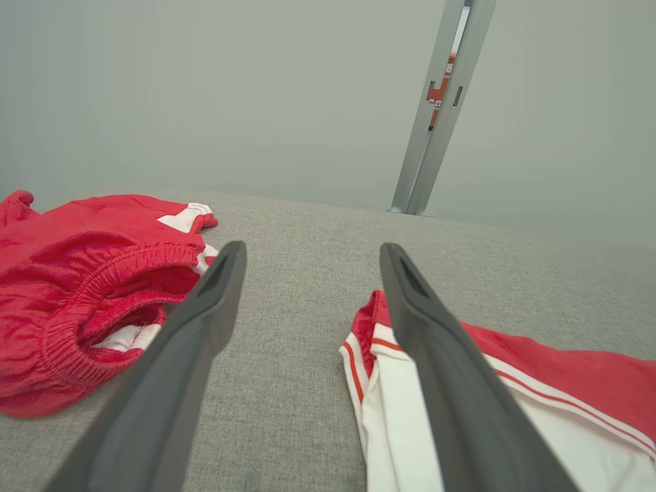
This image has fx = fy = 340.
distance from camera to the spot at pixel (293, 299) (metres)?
0.261 metres.

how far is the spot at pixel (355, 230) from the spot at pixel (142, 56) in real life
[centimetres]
54.0 centimetres.

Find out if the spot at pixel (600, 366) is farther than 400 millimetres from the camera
No.

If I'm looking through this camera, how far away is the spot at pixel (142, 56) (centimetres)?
57.0 centimetres.

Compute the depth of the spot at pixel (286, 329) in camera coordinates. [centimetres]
23.6 centimetres.

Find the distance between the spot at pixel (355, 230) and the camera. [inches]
14.7 inches.

